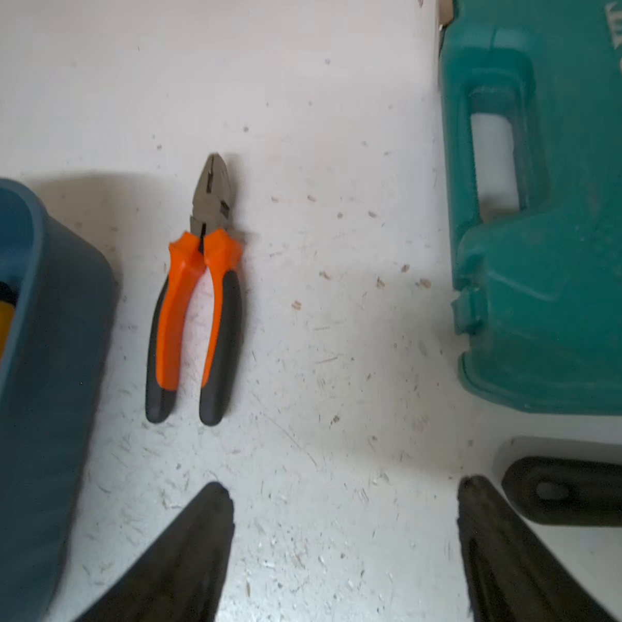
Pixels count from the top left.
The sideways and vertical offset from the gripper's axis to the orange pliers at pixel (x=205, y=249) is 8.7 centimetres to the left and 2.2 centimetres up.
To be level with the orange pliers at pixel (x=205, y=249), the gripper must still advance 14.2 centimetres.
